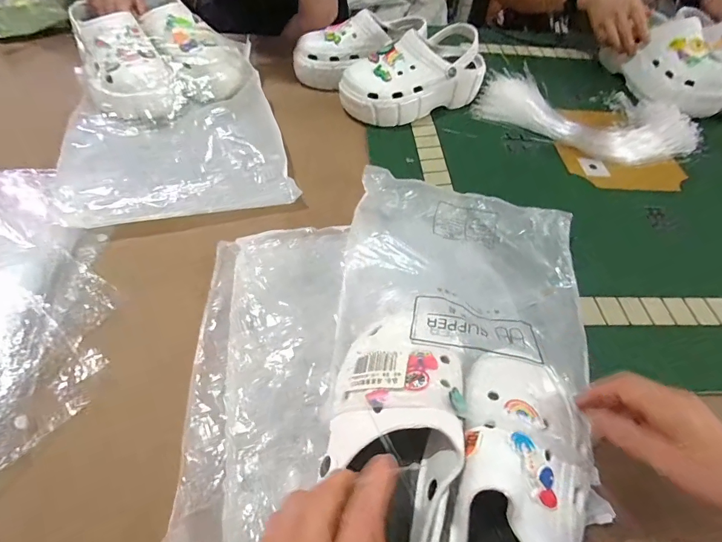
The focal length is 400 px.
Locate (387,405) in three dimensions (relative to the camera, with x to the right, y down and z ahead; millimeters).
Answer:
(21, 107, 319)

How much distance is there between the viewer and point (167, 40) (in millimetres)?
640

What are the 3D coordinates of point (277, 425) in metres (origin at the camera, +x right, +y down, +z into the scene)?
(-0.080, 0.147, 0.382)

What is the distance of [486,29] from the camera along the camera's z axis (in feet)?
3.46

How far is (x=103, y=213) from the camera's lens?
1.620 ft

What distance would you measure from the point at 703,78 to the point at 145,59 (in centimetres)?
101.3

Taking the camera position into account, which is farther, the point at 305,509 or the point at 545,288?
the point at 545,288

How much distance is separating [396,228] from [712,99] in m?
0.77

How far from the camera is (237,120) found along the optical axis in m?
0.58

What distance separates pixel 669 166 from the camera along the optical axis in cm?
69.2

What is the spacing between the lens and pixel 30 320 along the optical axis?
0.41 m

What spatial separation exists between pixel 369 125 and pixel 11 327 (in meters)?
0.56

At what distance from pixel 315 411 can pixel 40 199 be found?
43.8 centimetres

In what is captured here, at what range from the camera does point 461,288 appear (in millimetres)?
474

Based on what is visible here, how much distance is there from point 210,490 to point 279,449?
0.209 feet

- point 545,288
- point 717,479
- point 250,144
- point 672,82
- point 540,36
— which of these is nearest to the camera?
point 717,479

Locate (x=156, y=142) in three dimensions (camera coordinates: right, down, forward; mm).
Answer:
(-295, -186, 580)

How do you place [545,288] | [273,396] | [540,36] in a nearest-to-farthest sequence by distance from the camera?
[273,396] < [545,288] < [540,36]

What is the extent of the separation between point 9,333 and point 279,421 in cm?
27.6

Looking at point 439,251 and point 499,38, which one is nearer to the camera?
point 439,251

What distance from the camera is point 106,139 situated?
1.911ft

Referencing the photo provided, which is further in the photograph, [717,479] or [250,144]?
[250,144]

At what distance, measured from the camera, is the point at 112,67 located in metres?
0.61
